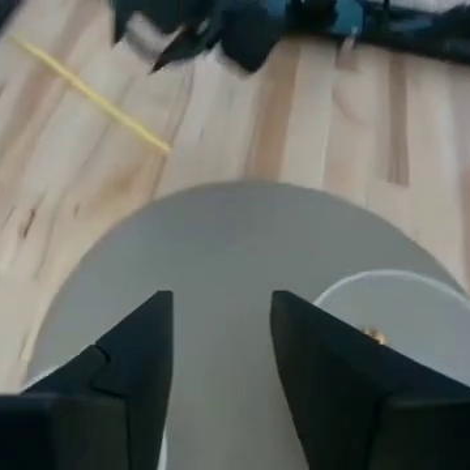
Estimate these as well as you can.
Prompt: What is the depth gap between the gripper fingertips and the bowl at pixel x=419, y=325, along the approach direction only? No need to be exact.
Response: about 17 cm

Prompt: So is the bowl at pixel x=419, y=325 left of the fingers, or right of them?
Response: right

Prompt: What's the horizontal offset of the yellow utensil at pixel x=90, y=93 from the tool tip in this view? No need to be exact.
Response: left by 12 cm

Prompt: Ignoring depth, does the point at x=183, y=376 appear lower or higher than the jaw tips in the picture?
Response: lower

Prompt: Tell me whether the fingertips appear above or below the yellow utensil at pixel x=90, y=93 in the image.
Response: below

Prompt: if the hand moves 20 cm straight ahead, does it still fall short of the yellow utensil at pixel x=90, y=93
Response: yes

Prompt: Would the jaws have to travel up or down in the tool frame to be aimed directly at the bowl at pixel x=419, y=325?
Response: down

